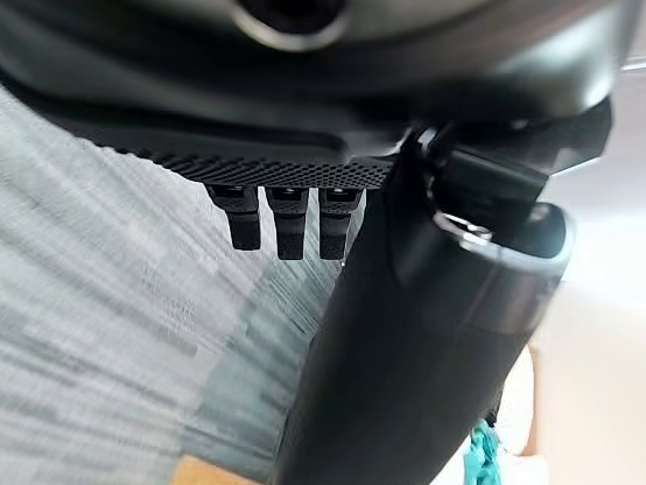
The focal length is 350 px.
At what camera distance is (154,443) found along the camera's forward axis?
87.2 centimetres

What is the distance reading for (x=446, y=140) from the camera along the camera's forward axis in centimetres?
6.4

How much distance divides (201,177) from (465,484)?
33.86 inches

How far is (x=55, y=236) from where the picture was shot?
0.68 metres

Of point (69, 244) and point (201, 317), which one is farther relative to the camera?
point (201, 317)

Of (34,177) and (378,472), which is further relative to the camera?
(34,177)

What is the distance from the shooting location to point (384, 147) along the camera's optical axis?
0.215 feet

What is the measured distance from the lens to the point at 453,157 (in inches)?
2.45

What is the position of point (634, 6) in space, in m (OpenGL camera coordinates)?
(0.040, 0.030, -0.046)

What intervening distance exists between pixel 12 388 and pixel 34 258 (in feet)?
0.78

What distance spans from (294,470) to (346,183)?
7.4cm

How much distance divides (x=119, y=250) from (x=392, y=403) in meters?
0.85

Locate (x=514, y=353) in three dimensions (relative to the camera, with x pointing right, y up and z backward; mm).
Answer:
(36, -21, -66)

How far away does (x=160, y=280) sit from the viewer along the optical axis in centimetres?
87.2

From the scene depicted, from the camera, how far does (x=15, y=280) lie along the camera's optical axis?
2.072 ft

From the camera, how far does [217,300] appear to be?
39.99 inches

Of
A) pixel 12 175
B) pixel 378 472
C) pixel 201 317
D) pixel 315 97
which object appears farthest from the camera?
pixel 201 317

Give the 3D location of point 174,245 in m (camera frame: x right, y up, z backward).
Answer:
(-0.376, -0.008, -0.900)

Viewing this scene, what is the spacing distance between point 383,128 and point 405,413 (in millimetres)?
56

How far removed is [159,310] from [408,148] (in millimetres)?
927

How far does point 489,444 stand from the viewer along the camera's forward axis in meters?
0.75

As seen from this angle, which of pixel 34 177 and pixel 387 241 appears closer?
pixel 387 241

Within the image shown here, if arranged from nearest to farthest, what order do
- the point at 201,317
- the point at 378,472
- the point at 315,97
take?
the point at 315,97 → the point at 378,472 → the point at 201,317
